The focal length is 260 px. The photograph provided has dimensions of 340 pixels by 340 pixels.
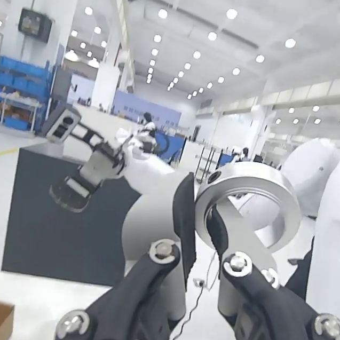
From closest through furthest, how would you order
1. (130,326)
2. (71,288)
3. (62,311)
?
1. (130,326)
2. (62,311)
3. (71,288)

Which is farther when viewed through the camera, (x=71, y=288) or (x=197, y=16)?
(x=197, y=16)

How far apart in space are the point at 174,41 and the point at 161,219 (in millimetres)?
7862

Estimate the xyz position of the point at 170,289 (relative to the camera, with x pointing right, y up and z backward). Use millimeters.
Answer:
(0, -41, -85)

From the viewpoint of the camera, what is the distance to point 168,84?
24.485 feet

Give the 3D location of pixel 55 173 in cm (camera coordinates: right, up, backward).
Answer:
(-49.8, -1.8, -117.4)

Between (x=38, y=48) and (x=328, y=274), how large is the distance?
618.4 centimetres

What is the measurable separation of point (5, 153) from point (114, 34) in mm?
4243

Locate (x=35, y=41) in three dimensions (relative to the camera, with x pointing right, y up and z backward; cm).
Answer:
(-253.9, 242.6, -526.5)

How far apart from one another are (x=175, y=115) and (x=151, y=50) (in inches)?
73.36

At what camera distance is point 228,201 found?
0.404ft

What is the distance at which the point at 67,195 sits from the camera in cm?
42.8

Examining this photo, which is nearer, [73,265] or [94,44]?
[73,265]

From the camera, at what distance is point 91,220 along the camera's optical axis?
4.014 ft

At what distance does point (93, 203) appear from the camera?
1210mm

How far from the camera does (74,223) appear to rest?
4.003 ft

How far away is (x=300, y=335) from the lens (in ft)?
0.19

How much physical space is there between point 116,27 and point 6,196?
5526 millimetres

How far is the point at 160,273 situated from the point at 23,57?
6349mm

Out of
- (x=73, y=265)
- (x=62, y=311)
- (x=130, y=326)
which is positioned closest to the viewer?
(x=130, y=326)

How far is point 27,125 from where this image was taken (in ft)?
20.20

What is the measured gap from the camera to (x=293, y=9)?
5105mm

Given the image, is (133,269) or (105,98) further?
(105,98)
